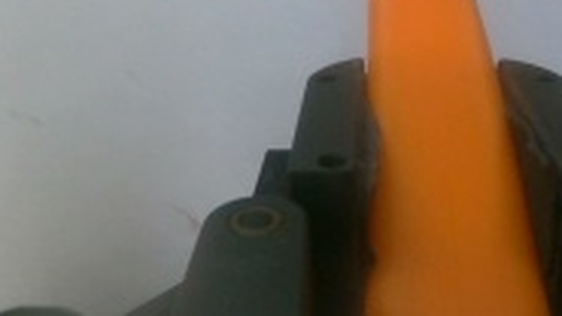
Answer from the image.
Are the camera and the orange handle seen at column 435, row 168 separated by more than 4.4cm? yes
I'm checking: point column 208, row 278 further than 10cm from the camera? no
how much deeper in the frame is point column 53, row 37 than point column 31, row 141
Measure in cm. Reply in plain English. The offset in depth of point column 53, row 37 relative to point column 31, row 141 is 3.8cm.
How far off is point column 89, row 80 from whoever took this picture? Measure in cm. Reply in plain English. Relative to the camera, point column 89, row 80 sits at a depth of 25.6cm.
Guess how far point column 344, row 253 is from the lens. Measure in cm. Reply in plain English. The camera sees point column 344, row 253 at a depth of 8.1cm.
Quick sanity check: point column 505, row 22 more than 40cm out from the camera? no
Estimate how far from the lens point column 41, row 208 is. Measure in cm. Reply in plain English. Point column 41, row 208 has a depth from the camera of 21.8cm.
